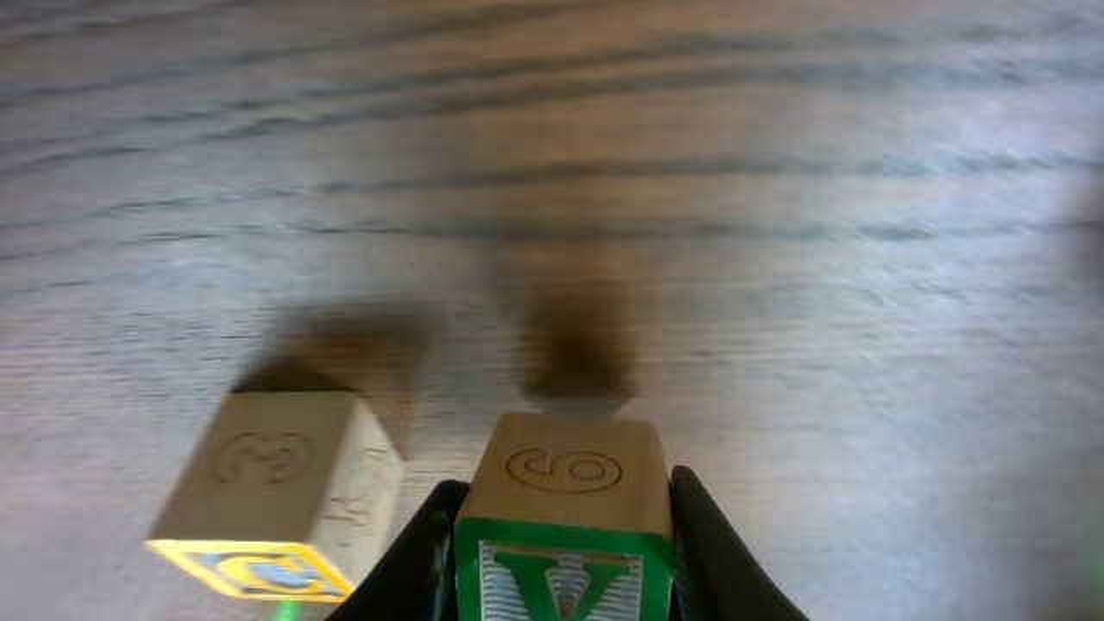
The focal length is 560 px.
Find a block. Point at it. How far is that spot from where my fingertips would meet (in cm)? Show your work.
Where the fingertips would meet: pixel (547, 510), depth ~ 9.5 cm
Block: pixel (564, 545), depth ~ 7.2 cm
Forward = object depth - fingertip depth = 7.2 - 9.5 = -2.3 cm
Right of the fingertips ~ 0.2 cm
Down from the fingertips ~ -0.4 cm
Straight-line distance = sqrt(forward**2 + right**2 + down**2) = sqrt((-2.3)**2 + 0.2**2 + (-0.4)**2) = 2.3 cm
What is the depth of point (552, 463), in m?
0.083
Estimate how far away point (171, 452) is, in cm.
13.0
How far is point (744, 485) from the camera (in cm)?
12.3
